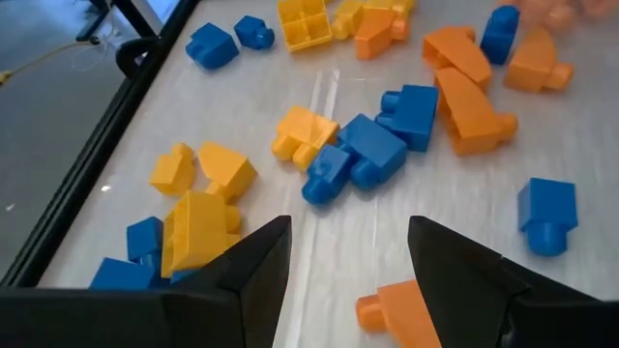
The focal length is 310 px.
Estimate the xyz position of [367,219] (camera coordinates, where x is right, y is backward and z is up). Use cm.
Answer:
(5.4, -30.8, -4.2)

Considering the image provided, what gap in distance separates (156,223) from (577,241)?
390mm

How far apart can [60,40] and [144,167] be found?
9.474ft

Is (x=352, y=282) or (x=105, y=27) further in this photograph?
(x=105, y=27)

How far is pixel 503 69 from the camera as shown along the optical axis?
0.360m

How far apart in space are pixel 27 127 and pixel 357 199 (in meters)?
2.495

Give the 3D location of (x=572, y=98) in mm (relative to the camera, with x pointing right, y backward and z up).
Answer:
(274, -327, 83)

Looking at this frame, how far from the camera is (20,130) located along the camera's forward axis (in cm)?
195.7

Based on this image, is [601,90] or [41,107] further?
[41,107]

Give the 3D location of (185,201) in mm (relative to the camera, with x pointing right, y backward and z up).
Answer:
(-119, -292, -23)

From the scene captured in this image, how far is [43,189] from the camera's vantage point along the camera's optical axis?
1655mm

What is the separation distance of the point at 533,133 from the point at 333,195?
0.700ft

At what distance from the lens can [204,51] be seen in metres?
0.449

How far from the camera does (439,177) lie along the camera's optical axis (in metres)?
0.314

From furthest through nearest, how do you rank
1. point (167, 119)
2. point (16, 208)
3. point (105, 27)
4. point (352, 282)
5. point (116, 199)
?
point (105, 27) → point (16, 208) → point (167, 119) → point (116, 199) → point (352, 282)

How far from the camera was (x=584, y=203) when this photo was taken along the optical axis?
27.4 centimetres

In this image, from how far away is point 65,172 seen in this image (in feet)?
5.540

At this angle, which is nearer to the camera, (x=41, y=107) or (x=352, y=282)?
(x=352, y=282)

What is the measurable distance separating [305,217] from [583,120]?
29.8 cm

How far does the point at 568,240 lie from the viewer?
0.263 metres

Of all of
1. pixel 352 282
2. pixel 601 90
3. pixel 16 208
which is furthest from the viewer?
pixel 16 208

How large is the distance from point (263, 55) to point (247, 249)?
0.439 m

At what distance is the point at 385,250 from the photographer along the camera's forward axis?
11.43 inches
